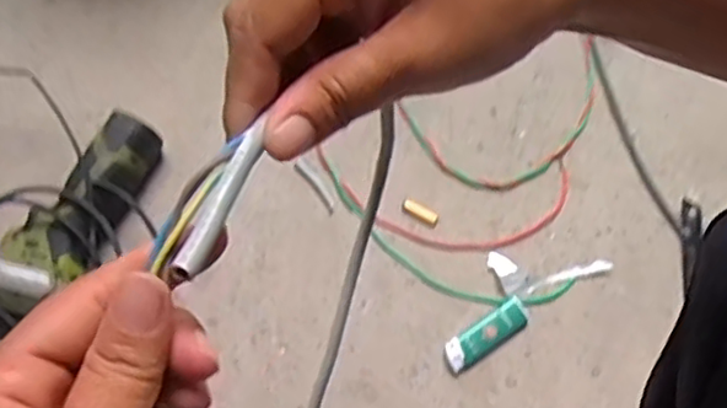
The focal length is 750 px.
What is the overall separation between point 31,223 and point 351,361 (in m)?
0.298

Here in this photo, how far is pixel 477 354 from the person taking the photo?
0.626 m

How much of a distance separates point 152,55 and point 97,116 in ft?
0.272

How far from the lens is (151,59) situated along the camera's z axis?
2.410 feet

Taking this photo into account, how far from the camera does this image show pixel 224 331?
644 millimetres

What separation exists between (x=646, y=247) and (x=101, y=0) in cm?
57.5

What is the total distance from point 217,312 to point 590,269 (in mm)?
325

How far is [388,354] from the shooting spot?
0.634 meters

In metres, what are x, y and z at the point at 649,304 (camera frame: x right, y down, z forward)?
(0.245, 0.086, 0.647)

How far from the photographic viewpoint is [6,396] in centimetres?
20.8

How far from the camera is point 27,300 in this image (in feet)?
1.979

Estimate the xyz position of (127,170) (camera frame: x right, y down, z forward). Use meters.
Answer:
(-0.204, -0.029, 0.649)

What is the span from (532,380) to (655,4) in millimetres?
426

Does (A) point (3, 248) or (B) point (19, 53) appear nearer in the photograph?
(A) point (3, 248)

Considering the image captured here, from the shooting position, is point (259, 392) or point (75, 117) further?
point (75, 117)

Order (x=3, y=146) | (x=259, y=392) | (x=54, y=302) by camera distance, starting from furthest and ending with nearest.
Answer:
(x=3, y=146) → (x=259, y=392) → (x=54, y=302)

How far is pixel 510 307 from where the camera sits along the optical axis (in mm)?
638

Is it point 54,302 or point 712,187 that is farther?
point 712,187

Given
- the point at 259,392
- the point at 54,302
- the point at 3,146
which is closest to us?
the point at 54,302

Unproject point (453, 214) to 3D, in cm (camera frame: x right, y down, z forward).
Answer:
(8.1, 0.9, 67.4)

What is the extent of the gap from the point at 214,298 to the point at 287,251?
75 mm

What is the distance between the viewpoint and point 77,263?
0.623 m

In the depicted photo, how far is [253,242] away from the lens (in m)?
0.670
